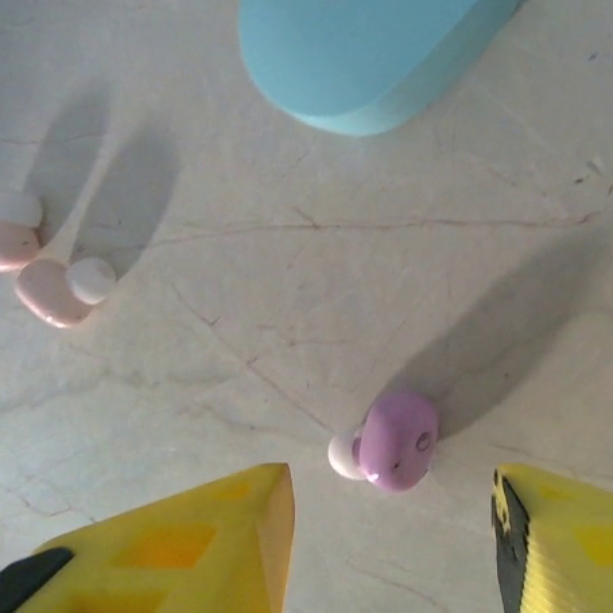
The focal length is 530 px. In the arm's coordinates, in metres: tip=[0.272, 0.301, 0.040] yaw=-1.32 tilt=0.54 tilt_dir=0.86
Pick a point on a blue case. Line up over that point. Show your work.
Blue case: at (352, 47)
Going straight down, the gripper lands at: (418, 458)
Gap right in the image: about -0.007 m
Gap up in the image: about 0.078 m
Image right, in the arm's axes = (cos(yaw), sin(yaw)) = (cos(-1.32), sin(-1.32)) = (0.248, -0.969)
Image up, in the arm's axes = (-sin(yaw), cos(yaw)) = (0.969, 0.248)
Move = gap right * image right + gap up * image up = -0.007 * (0.248, -0.969) + 0.078 * (0.969, 0.248) = (0.074, 0.026) m
Target = tip + move = (0.272, 0.301) + (0.074, 0.026) = (0.346, 0.327) m
Distance to move = sqrt(0.074^2 + 0.026^2) = 0.078 m
Already lined up (within 0.02 m)? 0.078 >= 0.02, so no
